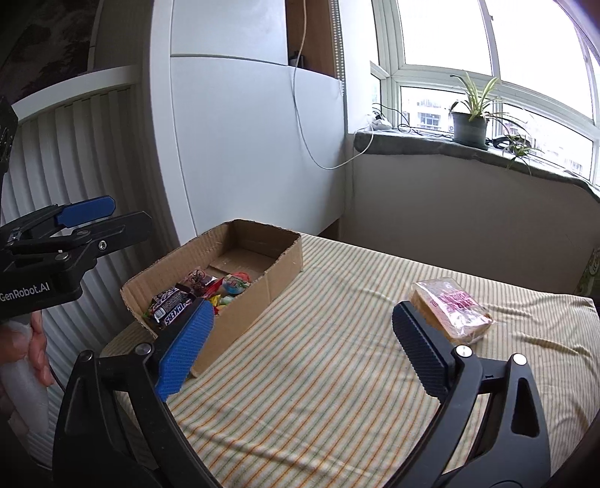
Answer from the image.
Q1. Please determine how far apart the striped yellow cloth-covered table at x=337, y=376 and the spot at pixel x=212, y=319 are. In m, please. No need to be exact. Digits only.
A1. 0.17

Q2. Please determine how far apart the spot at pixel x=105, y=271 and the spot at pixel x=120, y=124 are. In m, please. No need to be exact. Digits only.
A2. 0.29

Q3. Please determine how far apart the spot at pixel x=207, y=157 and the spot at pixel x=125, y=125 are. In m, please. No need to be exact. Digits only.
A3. 0.19

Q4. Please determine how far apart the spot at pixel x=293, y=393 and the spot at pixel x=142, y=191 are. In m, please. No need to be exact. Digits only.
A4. 0.43

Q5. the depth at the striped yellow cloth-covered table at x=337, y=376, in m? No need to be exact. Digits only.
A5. 0.21

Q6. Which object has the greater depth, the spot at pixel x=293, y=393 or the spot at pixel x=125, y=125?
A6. spot at pixel x=125, y=125

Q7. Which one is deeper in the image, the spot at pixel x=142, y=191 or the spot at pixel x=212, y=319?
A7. spot at pixel x=142, y=191

